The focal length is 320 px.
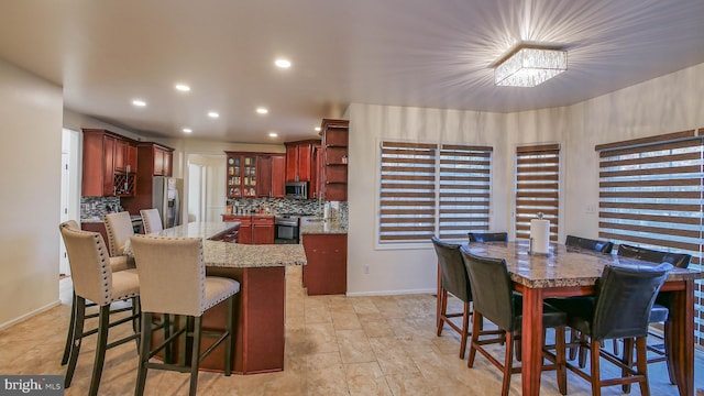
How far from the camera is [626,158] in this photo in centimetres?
346

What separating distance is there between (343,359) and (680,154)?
3554 mm

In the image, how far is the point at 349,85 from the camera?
11.2 ft

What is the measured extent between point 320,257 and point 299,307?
670 millimetres

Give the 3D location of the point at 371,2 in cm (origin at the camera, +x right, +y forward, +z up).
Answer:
(12, 198, 121)

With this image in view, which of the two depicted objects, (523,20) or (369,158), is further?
(369,158)

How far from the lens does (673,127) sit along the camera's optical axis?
2.98 metres

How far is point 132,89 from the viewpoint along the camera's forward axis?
3.66 m

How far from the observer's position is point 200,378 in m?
2.25

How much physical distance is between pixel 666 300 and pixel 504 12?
232cm

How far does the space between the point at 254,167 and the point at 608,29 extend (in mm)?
6311

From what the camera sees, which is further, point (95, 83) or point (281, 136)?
point (281, 136)

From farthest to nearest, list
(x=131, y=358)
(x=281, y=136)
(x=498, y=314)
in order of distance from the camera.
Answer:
(x=281, y=136) → (x=131, y=358) → (x=498, y=314)

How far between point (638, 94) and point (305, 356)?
413cm

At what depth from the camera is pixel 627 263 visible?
92.0 inches

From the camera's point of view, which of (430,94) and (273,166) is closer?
(430,94)

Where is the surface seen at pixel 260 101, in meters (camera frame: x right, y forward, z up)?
(-1.17, 4.09, 1.23)

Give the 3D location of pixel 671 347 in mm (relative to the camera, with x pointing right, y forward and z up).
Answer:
(2175, 2184, -1014)

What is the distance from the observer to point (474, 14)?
6.83ft

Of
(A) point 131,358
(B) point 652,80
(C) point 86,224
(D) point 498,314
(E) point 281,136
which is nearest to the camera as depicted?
(D) point 498,314

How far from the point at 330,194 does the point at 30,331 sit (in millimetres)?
3230

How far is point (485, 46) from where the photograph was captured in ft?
8.25

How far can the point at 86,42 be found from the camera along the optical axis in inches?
99.5
